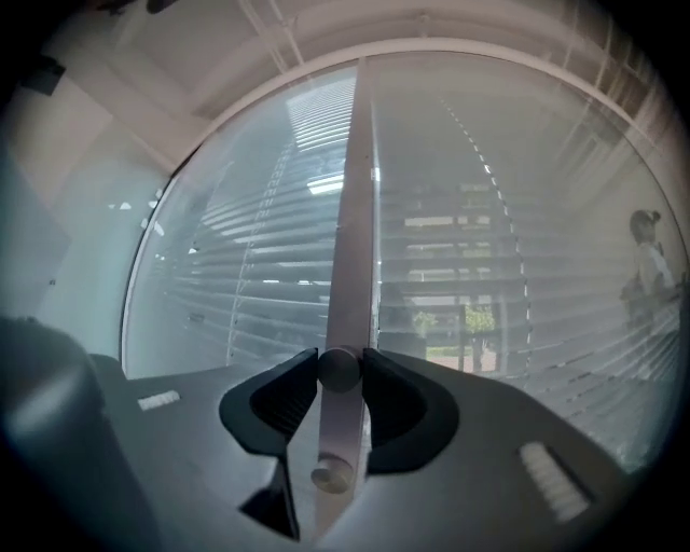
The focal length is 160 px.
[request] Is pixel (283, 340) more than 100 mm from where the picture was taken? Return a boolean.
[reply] true
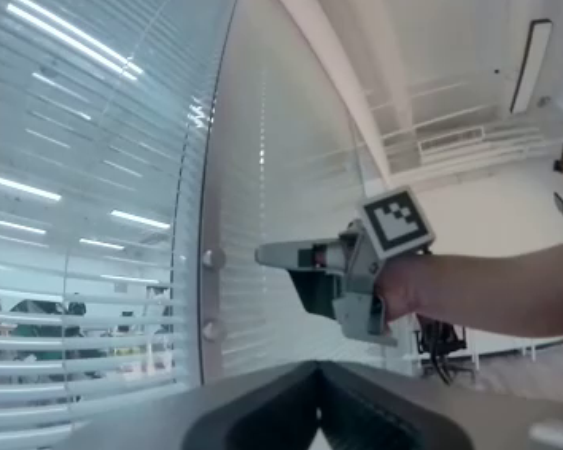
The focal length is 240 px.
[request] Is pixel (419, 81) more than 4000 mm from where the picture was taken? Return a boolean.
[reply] false
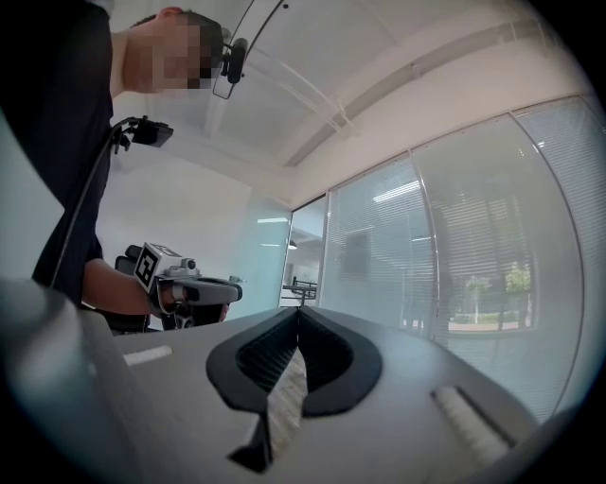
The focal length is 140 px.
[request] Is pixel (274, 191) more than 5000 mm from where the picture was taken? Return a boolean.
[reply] false
